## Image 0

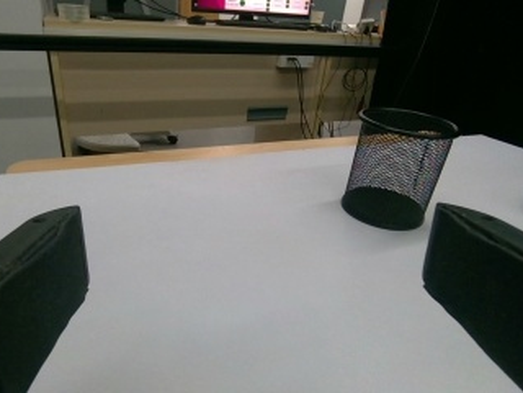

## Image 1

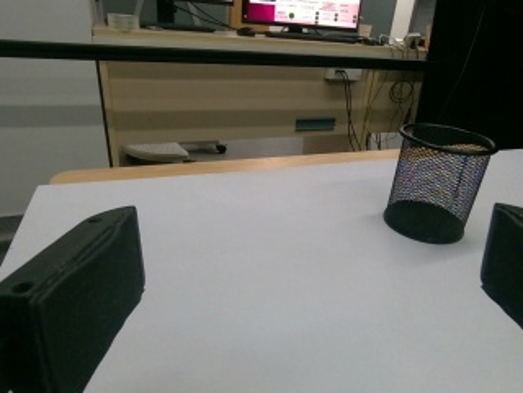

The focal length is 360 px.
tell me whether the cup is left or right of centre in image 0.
right
